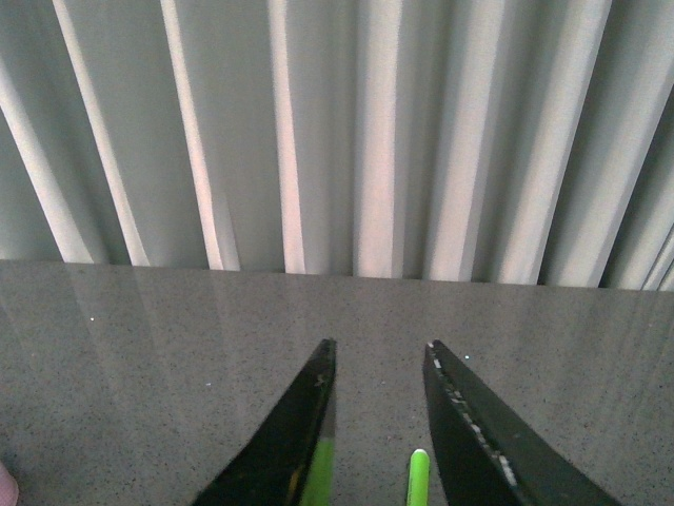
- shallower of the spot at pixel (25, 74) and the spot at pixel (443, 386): the spot at pixel (443, 386)
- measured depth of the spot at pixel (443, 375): 0.083m
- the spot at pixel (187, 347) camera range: 0.514m
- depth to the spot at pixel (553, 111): 0.503m
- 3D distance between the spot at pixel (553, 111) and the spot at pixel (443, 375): 0.524m
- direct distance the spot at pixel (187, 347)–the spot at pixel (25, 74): 0.422m
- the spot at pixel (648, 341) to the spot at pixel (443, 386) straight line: 0.581m
